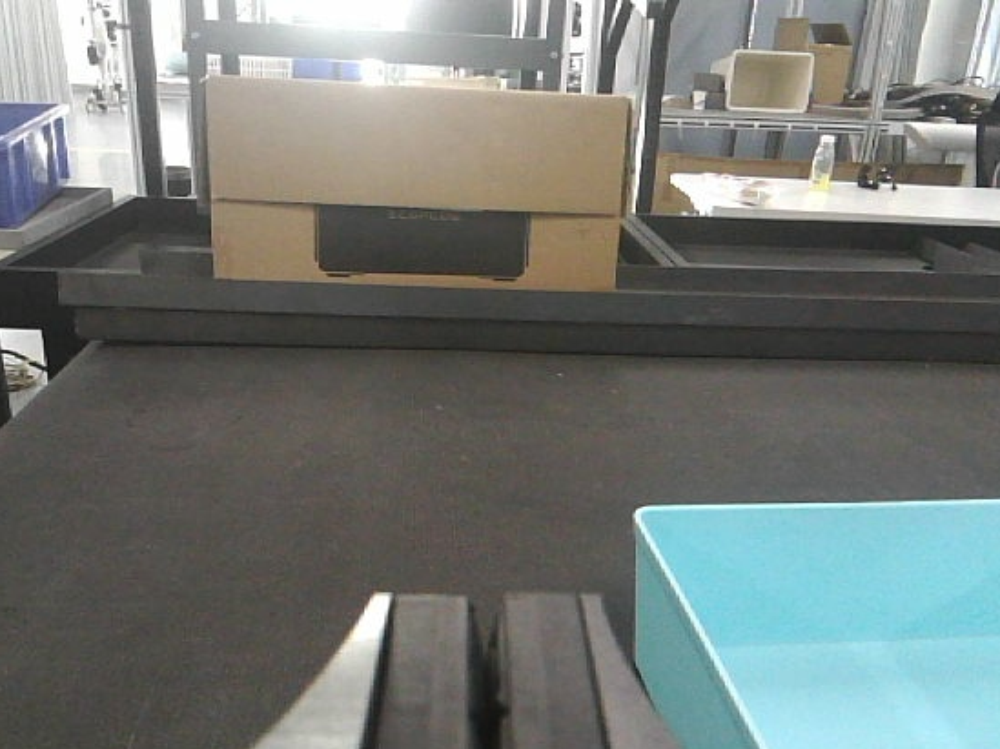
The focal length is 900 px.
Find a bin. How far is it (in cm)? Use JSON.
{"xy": [871, 675], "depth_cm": 54.8}
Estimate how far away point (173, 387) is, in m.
0.91
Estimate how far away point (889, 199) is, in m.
2.42
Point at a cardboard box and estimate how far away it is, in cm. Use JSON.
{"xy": [416, 183], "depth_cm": 99.5}
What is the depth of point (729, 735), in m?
0.40
